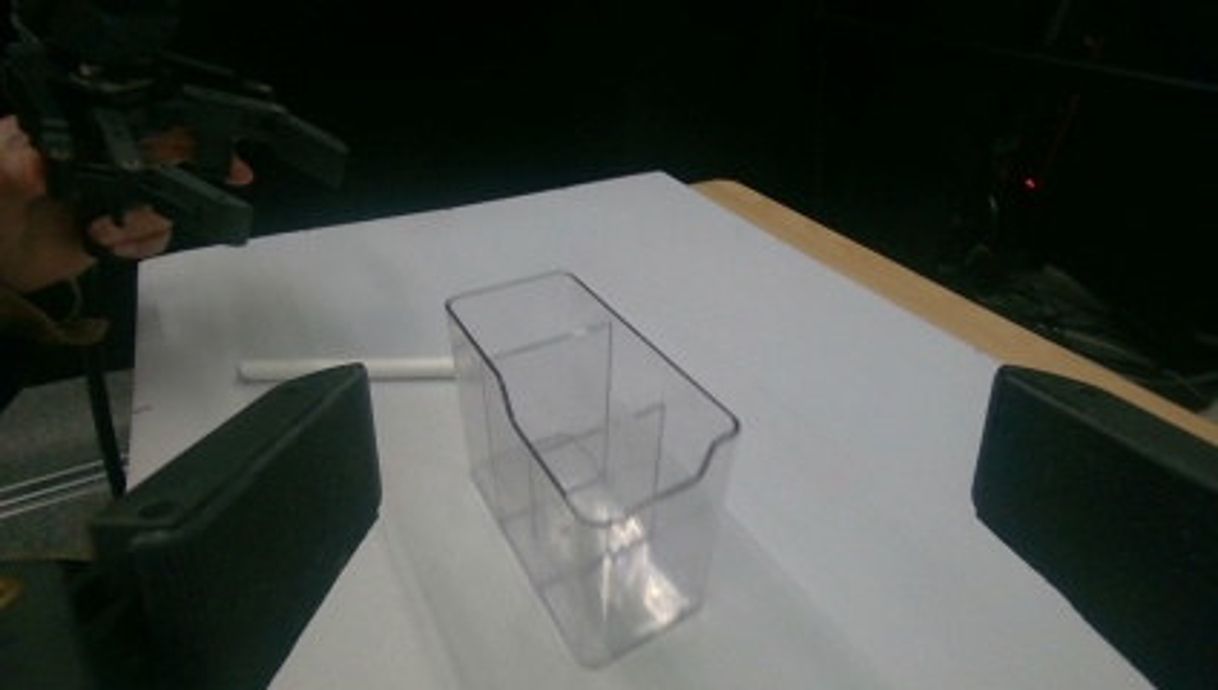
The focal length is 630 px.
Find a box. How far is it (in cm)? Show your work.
Pixel: (601, 435)
Endpoints: (508, 283), (694, 607)
Size in pixels = √((694 - 508)² + (607 - 283)²) = 374 px
True size ≈ 16.0 cm
Distance from the camera = focal length × true size / size in pixels = 630 × 16.0 / 374 = 27.0 cm
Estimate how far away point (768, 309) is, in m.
0.482
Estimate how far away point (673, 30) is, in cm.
112.8
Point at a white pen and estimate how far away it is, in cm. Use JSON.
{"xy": [412, 366], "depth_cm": 38.2}
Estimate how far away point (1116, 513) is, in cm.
6.6
